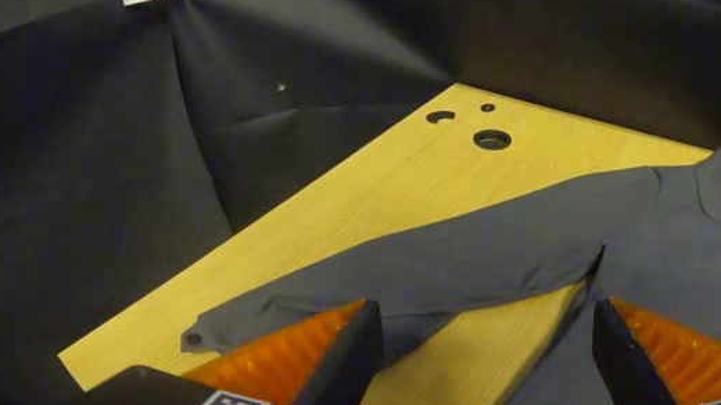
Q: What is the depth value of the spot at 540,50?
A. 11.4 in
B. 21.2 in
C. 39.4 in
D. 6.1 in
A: B
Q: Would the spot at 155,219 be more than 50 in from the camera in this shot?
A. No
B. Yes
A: A
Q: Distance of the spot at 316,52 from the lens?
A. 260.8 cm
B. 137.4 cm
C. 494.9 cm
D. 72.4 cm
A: D
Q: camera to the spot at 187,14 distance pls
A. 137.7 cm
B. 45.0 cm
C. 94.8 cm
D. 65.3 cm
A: D
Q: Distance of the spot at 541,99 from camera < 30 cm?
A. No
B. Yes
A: A
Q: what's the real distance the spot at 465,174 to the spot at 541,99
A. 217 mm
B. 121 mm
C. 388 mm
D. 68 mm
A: A
